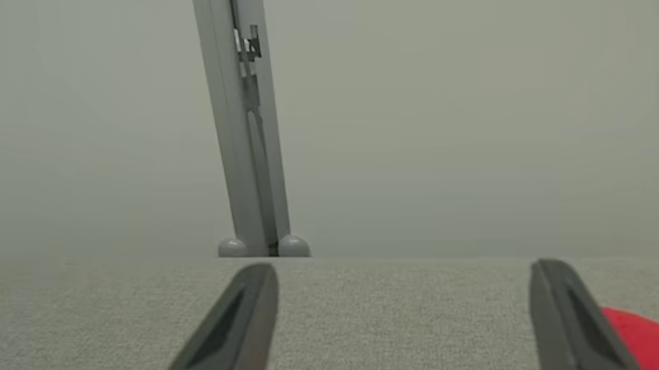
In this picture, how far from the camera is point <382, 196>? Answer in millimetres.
The depth is 784 mm.
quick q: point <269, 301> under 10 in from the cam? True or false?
true
